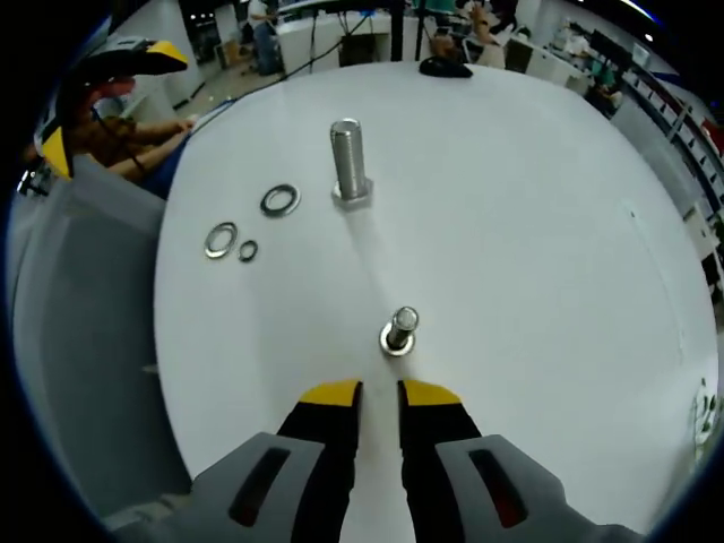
How far is the point at <348, 146> from me, looking through this camera? I'd say 129 millimetres.
What depth does the camera see the point at <296, 221> at? Roughly 175 millimetres from the viewpoint.
Tell me the distance from the viewpoint to the point at <338, 232>. Close to 170 millimetres.
